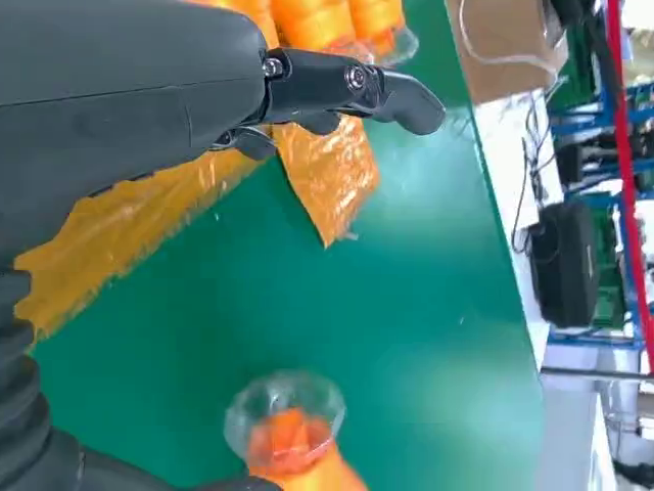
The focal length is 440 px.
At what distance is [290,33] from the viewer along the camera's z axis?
334 millimetres

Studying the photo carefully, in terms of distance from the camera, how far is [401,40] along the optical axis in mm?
407

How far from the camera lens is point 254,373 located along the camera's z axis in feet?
1.096

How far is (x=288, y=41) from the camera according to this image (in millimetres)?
339

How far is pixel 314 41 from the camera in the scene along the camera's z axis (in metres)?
0.337
